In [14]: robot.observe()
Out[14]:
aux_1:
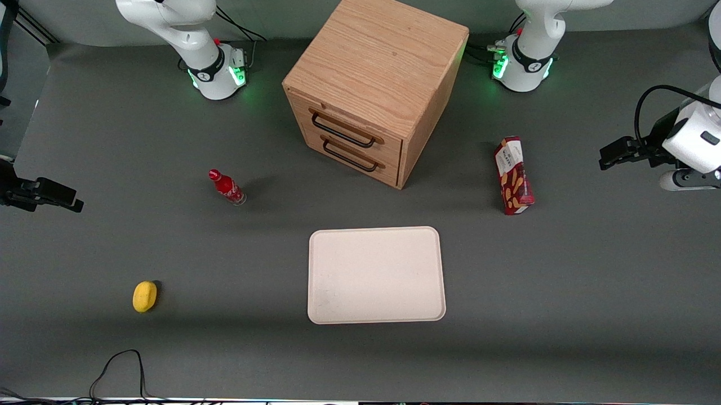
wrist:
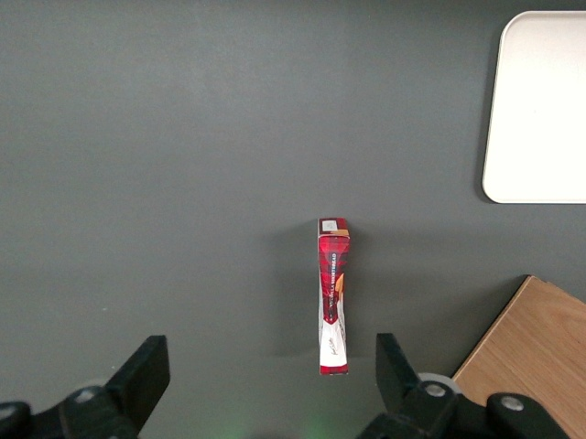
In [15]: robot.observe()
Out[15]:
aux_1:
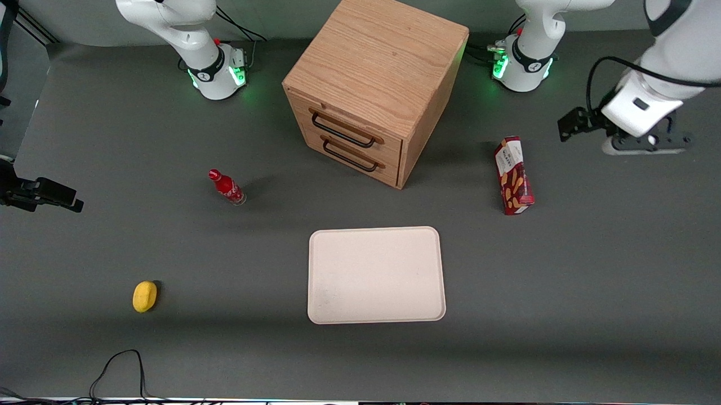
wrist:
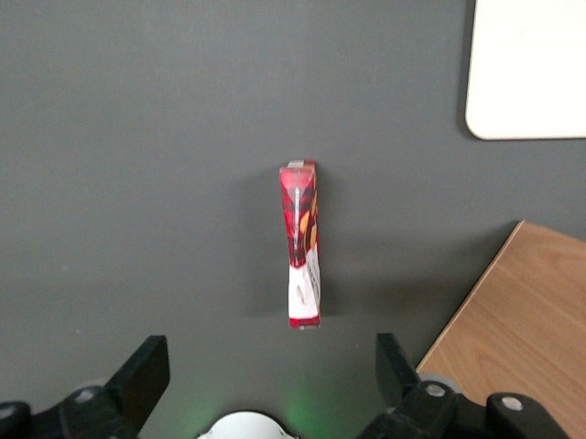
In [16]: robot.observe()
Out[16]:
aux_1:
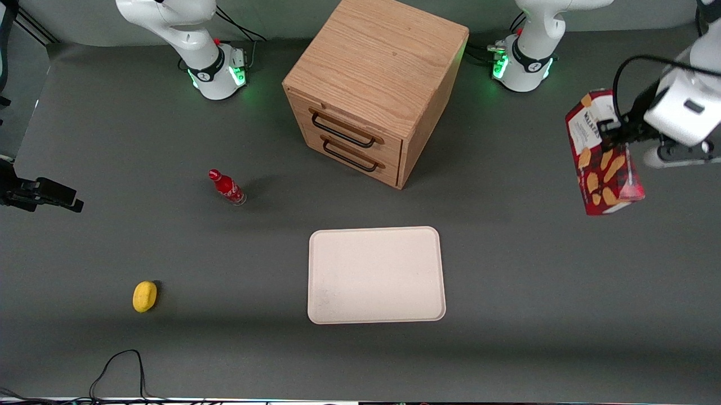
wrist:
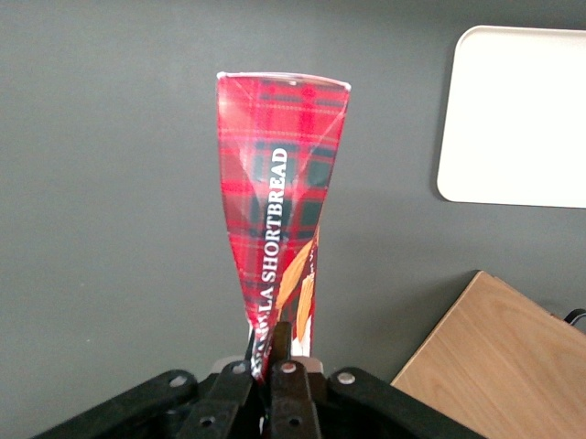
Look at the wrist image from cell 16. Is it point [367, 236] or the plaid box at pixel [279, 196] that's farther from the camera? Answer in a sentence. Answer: Given point [367, 236] and the plaid box at pixel [279, 196], the farther one from the lens is point [367, 236].
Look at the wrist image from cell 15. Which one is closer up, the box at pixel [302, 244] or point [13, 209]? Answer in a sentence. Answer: Looking at the box at pixel [302, 244] and point [13, 209], what sits nearer the lens is the box at pixel [302, 244].
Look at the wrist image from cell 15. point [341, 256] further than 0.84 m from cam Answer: no
